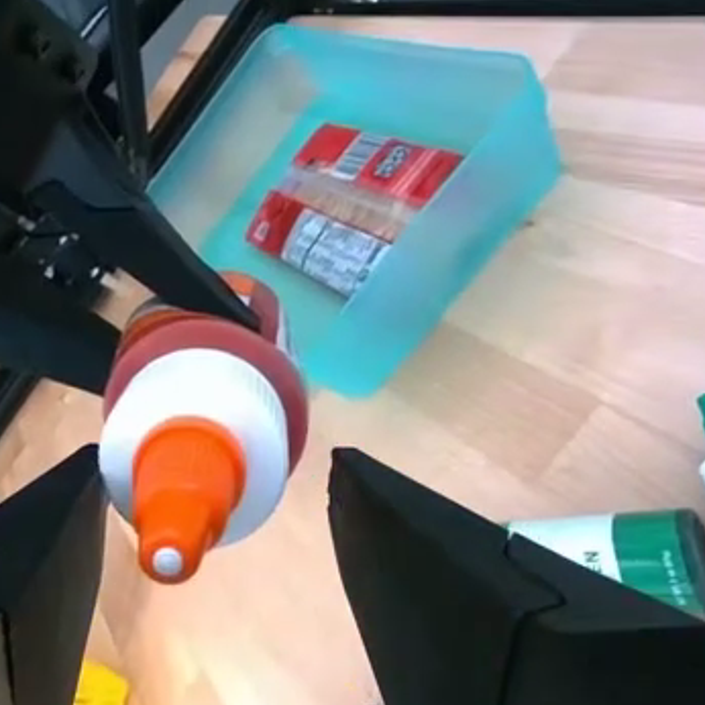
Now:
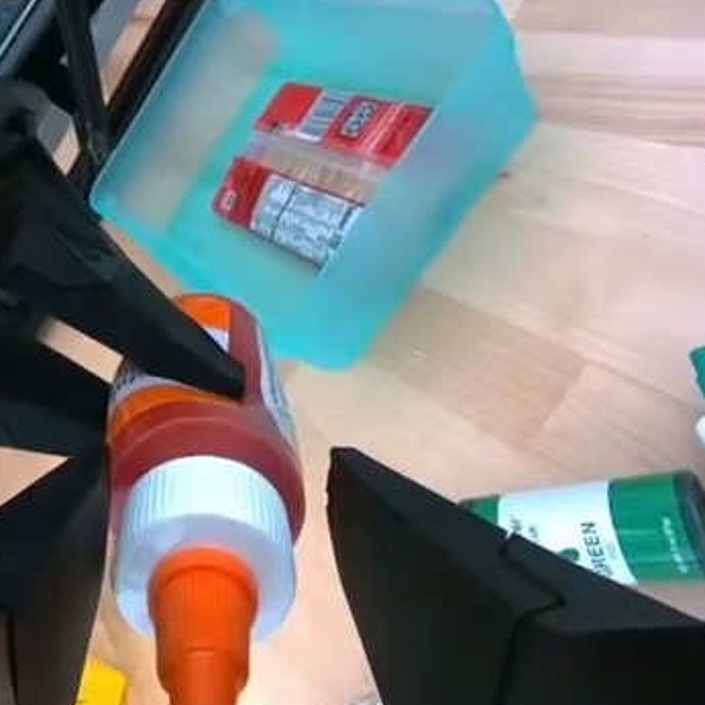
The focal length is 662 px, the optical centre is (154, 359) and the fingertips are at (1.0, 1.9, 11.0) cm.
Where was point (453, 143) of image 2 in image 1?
[482, 187]
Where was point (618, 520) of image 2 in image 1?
[620, 551]
